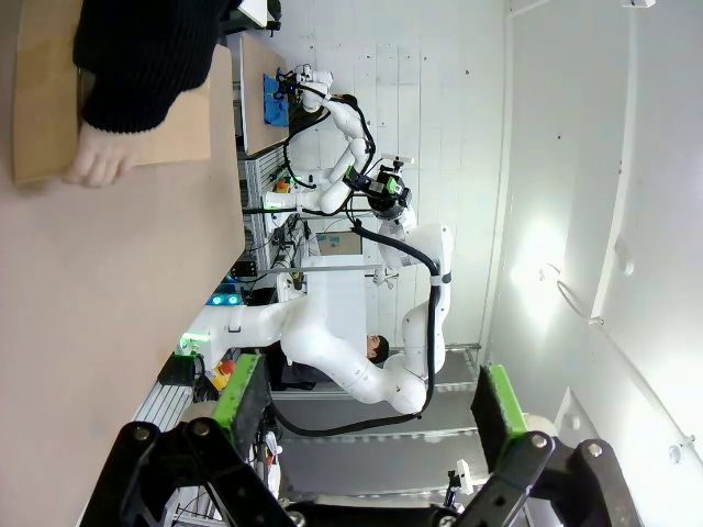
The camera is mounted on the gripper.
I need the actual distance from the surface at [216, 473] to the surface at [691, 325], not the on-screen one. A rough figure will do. They're about 2.07 m apart.
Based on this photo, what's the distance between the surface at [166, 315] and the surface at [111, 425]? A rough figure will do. Roughly 0.25 m.
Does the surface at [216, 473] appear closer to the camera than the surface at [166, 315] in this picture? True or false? true
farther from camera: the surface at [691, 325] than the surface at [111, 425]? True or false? true
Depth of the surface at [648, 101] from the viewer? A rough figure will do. Looks like 1.56 m.
